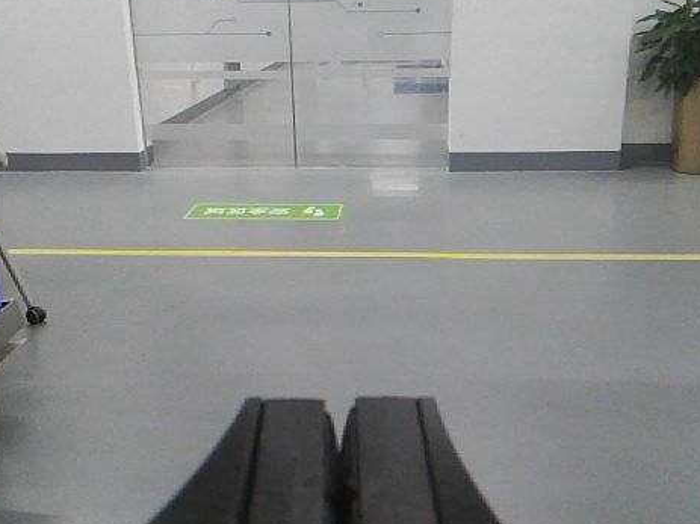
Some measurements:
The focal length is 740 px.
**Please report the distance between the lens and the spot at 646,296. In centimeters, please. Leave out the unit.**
251.3

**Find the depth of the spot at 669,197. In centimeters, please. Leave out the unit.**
364.6

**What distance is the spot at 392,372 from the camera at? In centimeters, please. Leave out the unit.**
202.9

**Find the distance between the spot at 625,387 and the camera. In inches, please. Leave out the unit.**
77.1

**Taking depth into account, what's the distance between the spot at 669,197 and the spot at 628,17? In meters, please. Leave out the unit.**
1.002

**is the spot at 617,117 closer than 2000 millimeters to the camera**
no

